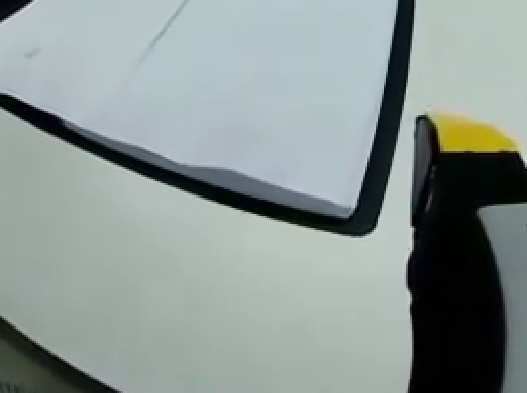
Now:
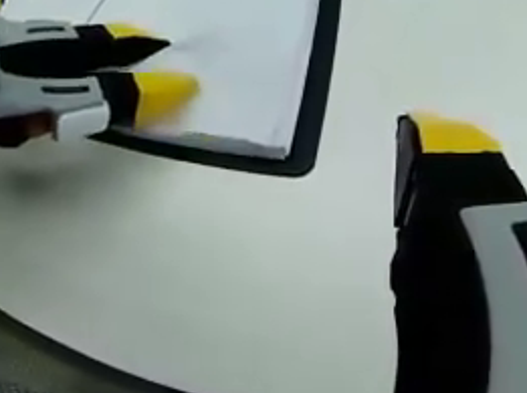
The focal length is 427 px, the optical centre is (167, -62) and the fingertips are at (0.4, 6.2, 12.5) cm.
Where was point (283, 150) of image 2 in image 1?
[348, 209]
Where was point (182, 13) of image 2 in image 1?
[249, 51]
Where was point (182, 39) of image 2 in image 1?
[248, 79]
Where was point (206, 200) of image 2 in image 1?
[263, 251]
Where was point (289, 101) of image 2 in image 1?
[357, 162]
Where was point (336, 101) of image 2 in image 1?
[398, 165]
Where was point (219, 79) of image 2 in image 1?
[284, 127]
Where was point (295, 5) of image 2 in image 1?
[366, 58]
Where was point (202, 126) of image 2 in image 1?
[263, 175]
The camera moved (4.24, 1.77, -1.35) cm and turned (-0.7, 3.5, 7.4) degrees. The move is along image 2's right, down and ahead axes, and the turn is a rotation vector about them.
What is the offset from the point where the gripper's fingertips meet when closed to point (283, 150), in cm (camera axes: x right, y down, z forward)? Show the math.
In image 1: (348, 209)
Lens distortion: too large to triangulate
Depth ≈ 20.4 cm
Right of the camera ≈ 6.2 cm
Down from the camera ≈ 11.4 cm
From the fingertips = (right, down, depth) − fingertips = (6.2, 11.4, 20.4) − (0.4, 6.2, 12.5) = (5.8, 5.2, 7.9) cm
Between the fingers? no
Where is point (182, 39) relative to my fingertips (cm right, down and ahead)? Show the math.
In image 1: (248, 79)
Lens distortion: too large to triangulate
Depth ≈ 30.3 cm
Right of the camera = (x − centre x) × depth ÷ focal length = (182 − 167) × 30.3 ÷ 427 = 1.1 cm
Down from the camera = (y − centre y) × depth ÷ focal length = (39 − (-62)) × 30.3 ÷ 427 = 7.2 cm
From the fingertips = (right, down, depth) − fingertips = (1.1, 7.2, 30.3) − (0.4, 6.2, 12.5) = (0.7, 1.0, 17.8) cm
Between the fingers? no
